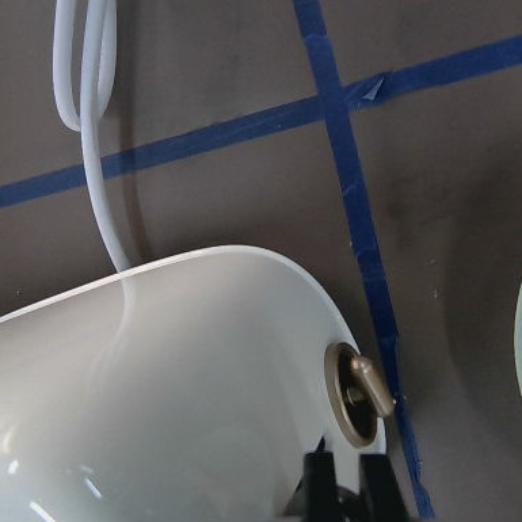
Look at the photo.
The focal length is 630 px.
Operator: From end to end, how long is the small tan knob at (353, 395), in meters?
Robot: My estimate is 0.04 m.
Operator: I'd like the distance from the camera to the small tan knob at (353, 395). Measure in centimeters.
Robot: Maybe 23 cm.
